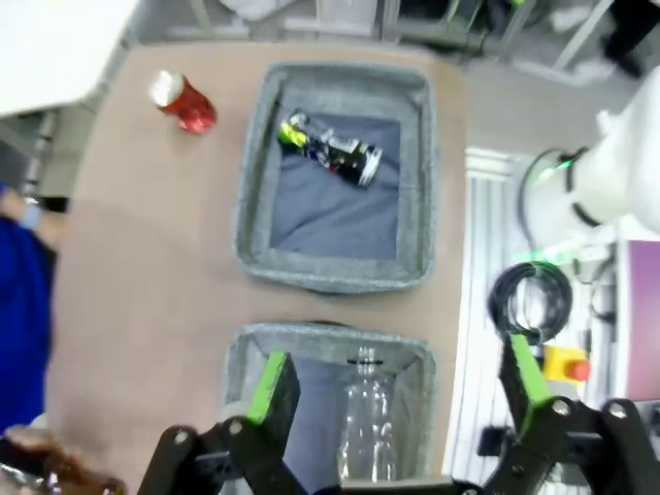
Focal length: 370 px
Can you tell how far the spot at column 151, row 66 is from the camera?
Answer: 53.1 centimeters
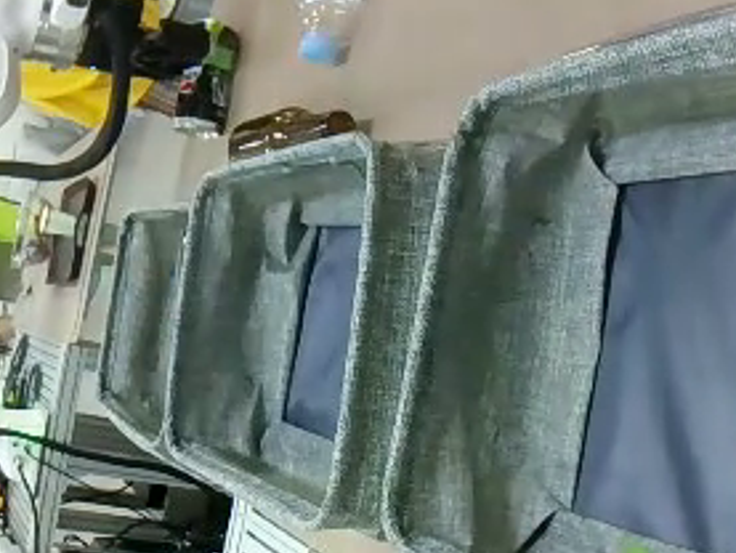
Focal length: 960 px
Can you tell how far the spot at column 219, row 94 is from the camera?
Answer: 107.4 centimeters
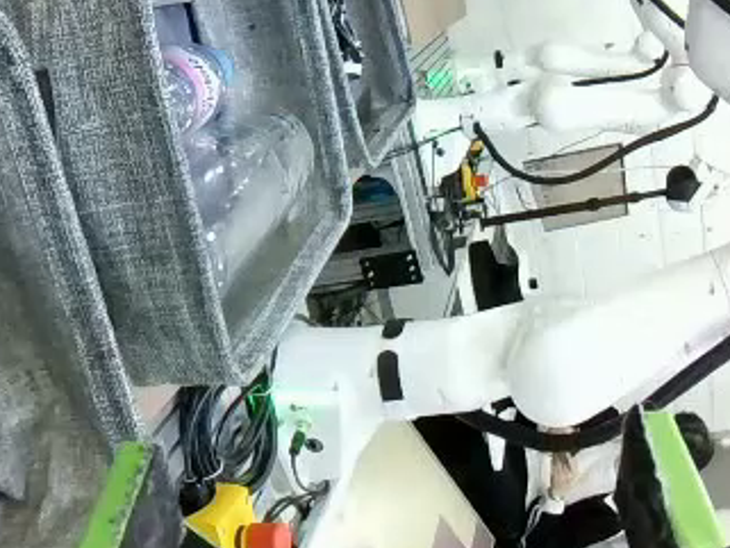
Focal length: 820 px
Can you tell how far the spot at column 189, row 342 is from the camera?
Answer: 38.7 centimeters
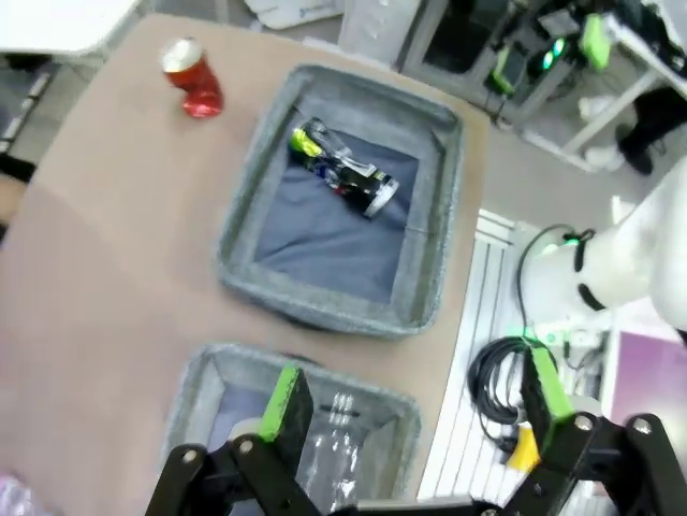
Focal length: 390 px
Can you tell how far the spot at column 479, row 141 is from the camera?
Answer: 54.6 centimeters
